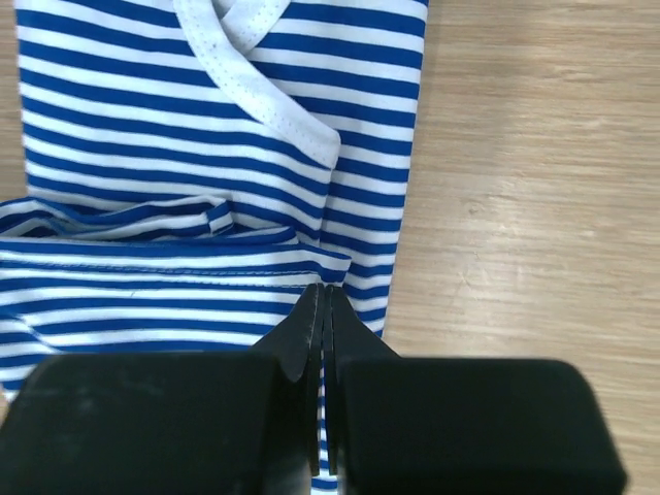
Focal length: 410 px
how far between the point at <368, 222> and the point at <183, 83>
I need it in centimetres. 8.1
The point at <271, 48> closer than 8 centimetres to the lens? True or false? false
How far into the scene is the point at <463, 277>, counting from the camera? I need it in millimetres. 167
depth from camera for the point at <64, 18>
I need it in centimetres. 12.9
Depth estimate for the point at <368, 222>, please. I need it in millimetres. 151
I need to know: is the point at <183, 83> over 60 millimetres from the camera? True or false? true
